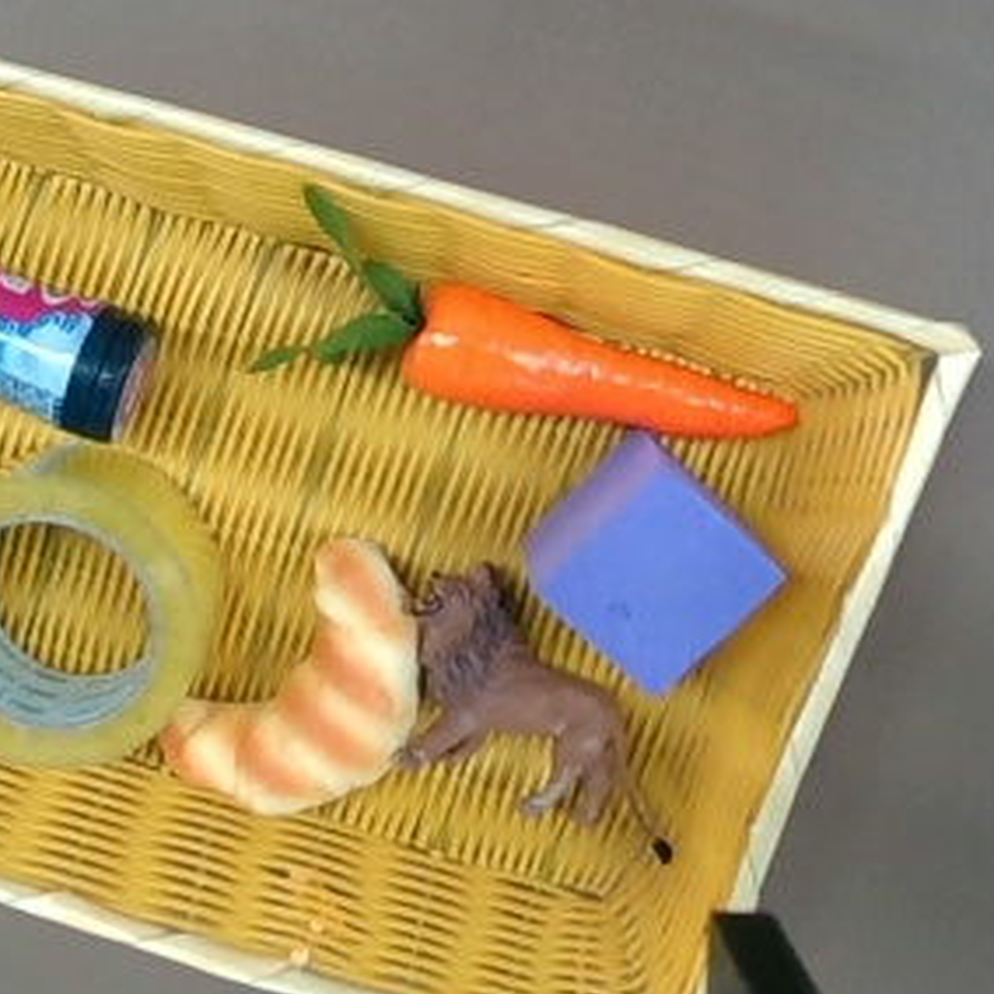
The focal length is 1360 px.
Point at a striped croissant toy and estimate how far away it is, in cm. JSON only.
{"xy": [299, 750], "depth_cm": 50.1}
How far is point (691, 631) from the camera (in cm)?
45.4
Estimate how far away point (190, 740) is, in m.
0.52
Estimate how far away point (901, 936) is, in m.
0.54
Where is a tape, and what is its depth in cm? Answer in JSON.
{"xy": [33, 715], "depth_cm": 49.8}
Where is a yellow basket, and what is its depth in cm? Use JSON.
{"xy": [414, 901], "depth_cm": 52.2}
